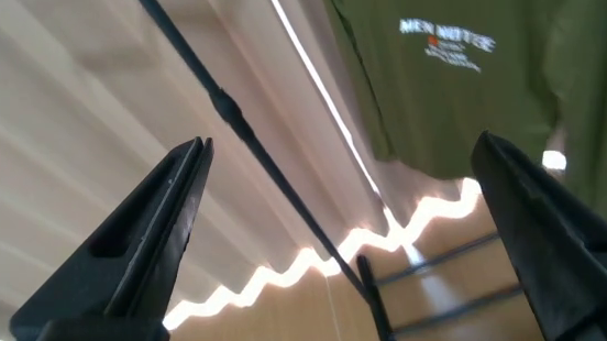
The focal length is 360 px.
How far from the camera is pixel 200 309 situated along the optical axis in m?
1.338

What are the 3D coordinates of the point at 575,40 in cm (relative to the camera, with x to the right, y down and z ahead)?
(23.9, -11.4, 29.9)

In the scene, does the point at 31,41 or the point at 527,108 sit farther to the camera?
the point at 31,41

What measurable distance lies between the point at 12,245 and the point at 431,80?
1131mm

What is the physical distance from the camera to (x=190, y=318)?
134.9 cm

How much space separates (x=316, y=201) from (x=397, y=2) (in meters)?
0.672

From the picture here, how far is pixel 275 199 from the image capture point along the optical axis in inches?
38.64

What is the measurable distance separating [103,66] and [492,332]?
107.7cm

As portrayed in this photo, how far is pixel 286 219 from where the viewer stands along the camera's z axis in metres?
1.044

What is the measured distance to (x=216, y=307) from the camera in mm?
1327

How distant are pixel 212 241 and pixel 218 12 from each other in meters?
0.694

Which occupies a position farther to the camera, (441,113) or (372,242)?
(372,242)

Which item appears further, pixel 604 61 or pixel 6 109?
pixel 6 109

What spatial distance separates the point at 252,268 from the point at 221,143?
0.561m

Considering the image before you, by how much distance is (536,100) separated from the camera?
0.379 meters

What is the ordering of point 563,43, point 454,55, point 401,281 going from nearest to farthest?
1. point 563,43
2. point 454,55
3. point 401,281

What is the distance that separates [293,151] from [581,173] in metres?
0.590

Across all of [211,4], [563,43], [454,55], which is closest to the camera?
[563,43]

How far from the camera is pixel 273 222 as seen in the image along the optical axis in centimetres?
105.0

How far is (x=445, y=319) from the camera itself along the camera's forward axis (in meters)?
0.956

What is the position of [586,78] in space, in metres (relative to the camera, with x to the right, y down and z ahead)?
(0.267, -0.086, 0.320)

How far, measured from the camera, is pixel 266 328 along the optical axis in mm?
1187

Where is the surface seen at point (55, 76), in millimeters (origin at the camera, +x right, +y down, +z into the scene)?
(-466, -177, 673)
